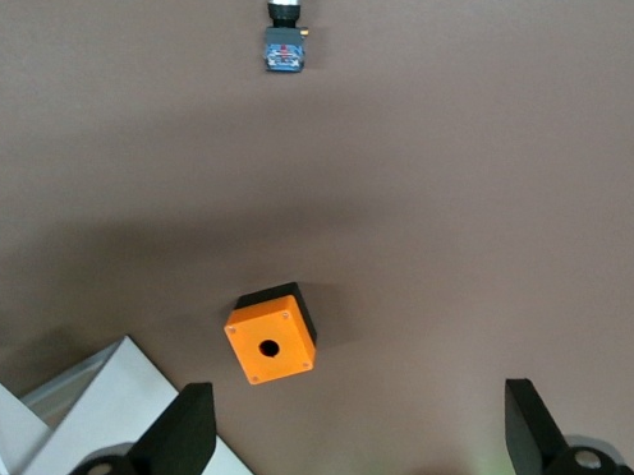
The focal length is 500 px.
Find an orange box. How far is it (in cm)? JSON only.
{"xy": [269, 327], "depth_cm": 51.3}
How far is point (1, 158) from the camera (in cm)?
50.3
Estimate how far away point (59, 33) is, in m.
0.47
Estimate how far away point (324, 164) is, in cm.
52.3
